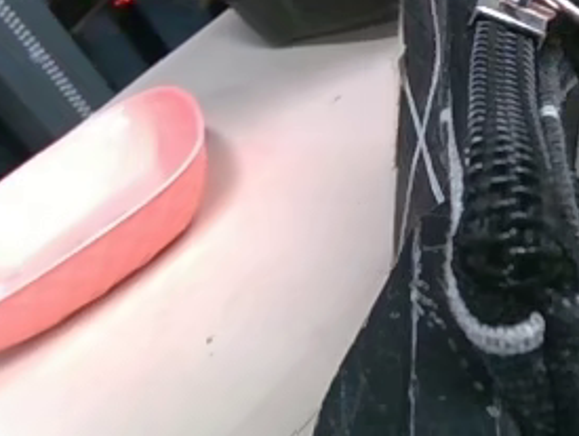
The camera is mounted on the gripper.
Question: Work out whether the point at (483, 70) or the point at (17, 335) is the more distant one.
Answer: point at (17, 335)

Question: Tell me if the point at (238, 350) is beyond 20 cm from the camera. Reply YES or NO.
Answer: YES

Question: Range to the point at (367, 340), in cm? Just the number.
Answer: 7.0

Question: What distance is there between the point at (238, 350) and the point at (407, 338), in cm? Just the number.
Answer: 21.7

Question: Could you check which is nearer to the camera, the point at (121, 173) or the point at (407, 338)?
Answer: point at (407, 338)

Question: Please estimate how far the point at (483, 70) lies from the point at (121, 173). In cm, please. Just the number.
Answer: 38.6

Question: What's the z-distance of the point at (121, 186) from the camera, in cm? Just the number.
Answer: 44.5

Question: how far between the point at (367, 340) and the point at (17, 335)
In cm, please. Just the number.
Answer: 30.7

